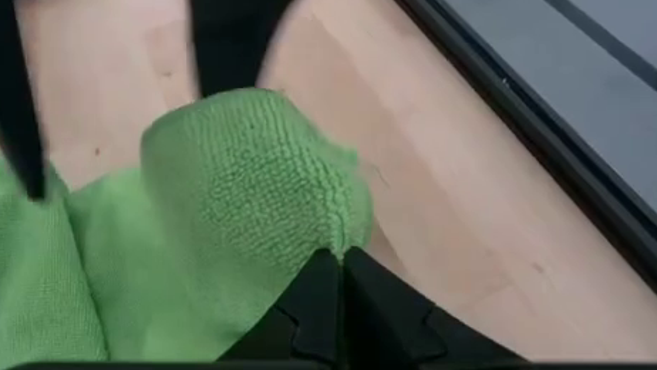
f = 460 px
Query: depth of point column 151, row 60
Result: It's roughly 36.2cm from the lens.
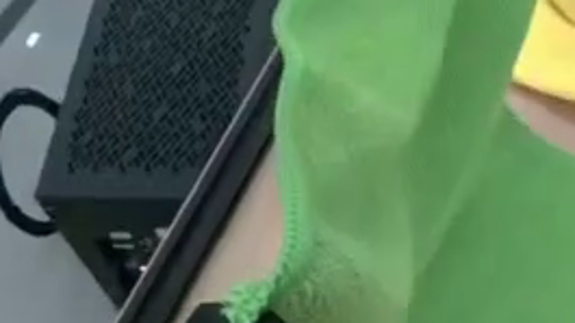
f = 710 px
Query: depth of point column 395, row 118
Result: It's roughly 14.9cm from the lens.
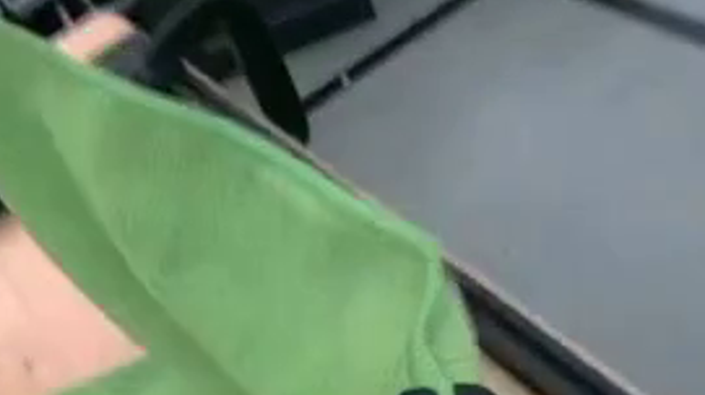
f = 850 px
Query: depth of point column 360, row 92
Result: It's roughly 205.8cm from the lens.
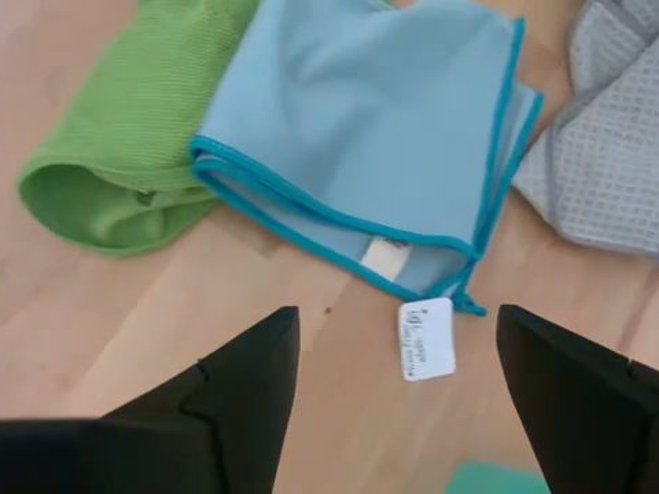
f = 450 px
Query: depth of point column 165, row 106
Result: It's roughly 22.4cm from the lens.
